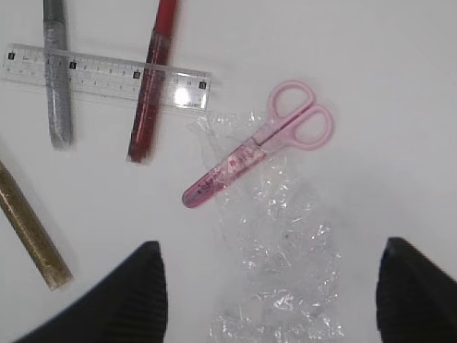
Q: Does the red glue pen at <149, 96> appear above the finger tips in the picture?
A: yes
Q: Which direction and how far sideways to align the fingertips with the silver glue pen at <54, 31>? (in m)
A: left: 0.157
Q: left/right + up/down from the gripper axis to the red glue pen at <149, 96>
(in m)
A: left: 0.083, down: 0.023
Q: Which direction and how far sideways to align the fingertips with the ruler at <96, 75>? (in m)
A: left: 0.123
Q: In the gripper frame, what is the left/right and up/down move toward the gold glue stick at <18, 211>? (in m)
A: left: 0.180, down: 0.100
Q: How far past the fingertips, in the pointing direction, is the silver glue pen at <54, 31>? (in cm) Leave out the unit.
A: 25.9
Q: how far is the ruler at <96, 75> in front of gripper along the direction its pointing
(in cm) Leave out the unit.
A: 23.4
